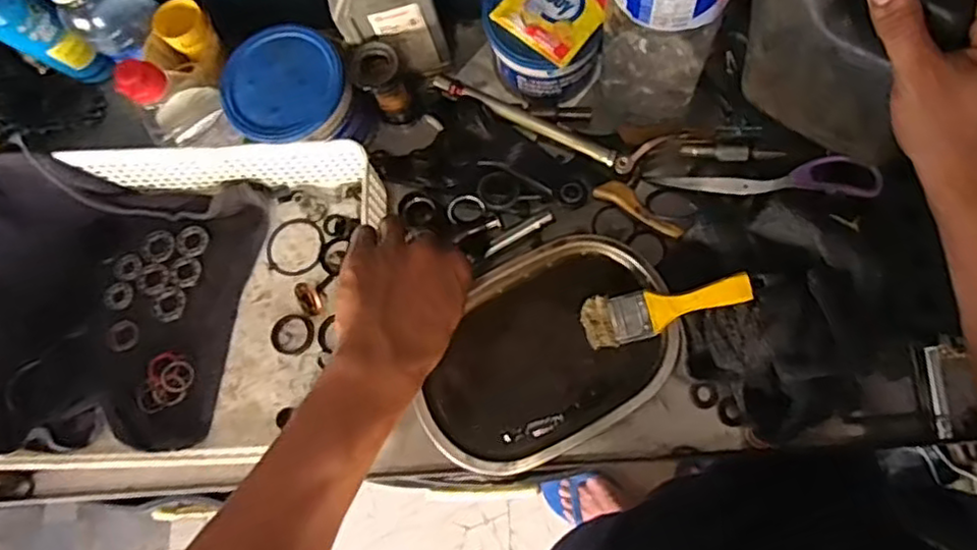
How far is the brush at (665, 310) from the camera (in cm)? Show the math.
Edges: (581, 324), (755, 296)
True span across the view ≈ 14.6 cm
Span in the image = sqrt((755 - 581)^2 + (324 - 296)^2) = 176 px
Focal length ≈ 670 px
Distance = focal length * true span / span in the image = 670 * 14.6 / 176 = 55.6 cm
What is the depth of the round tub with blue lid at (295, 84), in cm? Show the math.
Edges: (224, 110), (369, 111)
True span across the view ≈ 12.7 cm
Span in the image = sqrt((369 - 224)^2 + (111 - 110)^2) = 145 px
Distance = focal length * true span / span in the image = 670 * 12.7 / 145 = 58.7 cm
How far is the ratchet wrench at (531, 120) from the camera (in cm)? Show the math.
Edges: (433, 77), (632, 168)
True span across the view ≈ 20.0 cm
Span in the image = sqrt((632 - 433)^2 + (168 - 77)^2) = 219 px
Distance = focal length * true span / span in the image = 670 * 20.0 / 219 = 61.2 cm
